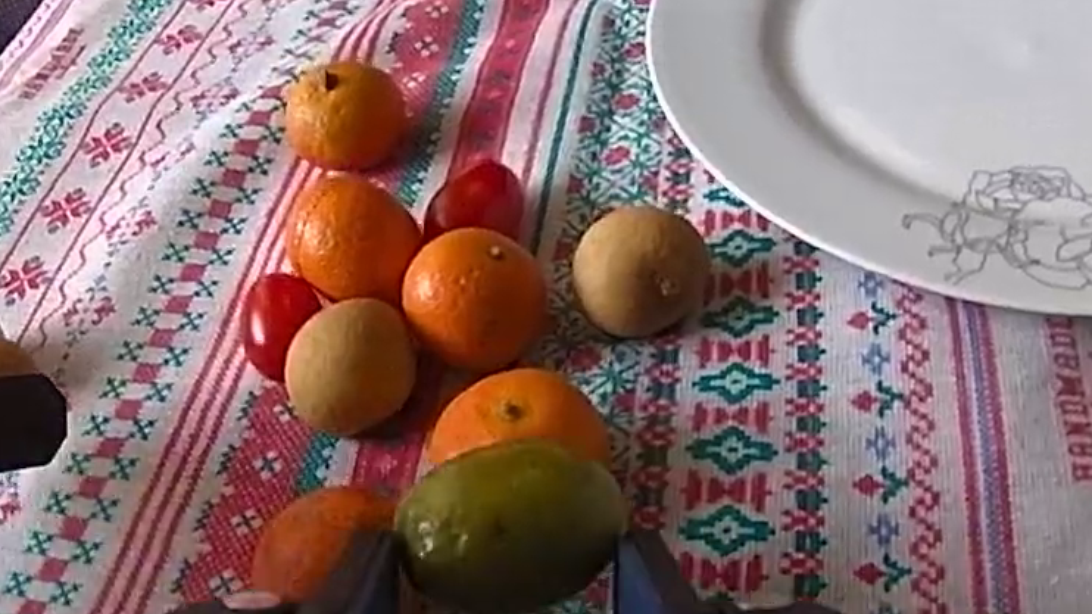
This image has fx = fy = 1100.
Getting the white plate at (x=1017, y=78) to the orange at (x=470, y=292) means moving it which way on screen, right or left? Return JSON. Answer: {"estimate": "left"}
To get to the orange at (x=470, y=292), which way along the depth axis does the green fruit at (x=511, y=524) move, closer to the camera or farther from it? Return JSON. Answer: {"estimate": "farther"}
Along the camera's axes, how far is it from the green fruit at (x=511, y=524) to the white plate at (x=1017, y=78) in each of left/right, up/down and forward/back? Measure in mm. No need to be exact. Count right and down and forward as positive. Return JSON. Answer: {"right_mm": 131, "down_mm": -85, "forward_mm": 116}
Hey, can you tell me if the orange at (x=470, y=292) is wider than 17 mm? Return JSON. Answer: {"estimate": true}
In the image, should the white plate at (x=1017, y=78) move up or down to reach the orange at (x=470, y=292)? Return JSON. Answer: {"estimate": "down"}
